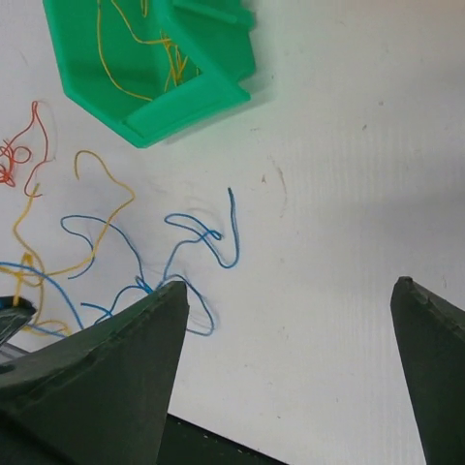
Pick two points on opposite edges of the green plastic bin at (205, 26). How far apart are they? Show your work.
Actual size ≈ 13.3 cm
Opposite edges: (60, 74), (251, 74)
Size in pixels = 251 − 60 = 191 px
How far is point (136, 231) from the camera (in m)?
0.407
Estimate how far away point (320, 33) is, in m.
0.258
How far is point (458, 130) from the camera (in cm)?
22.1
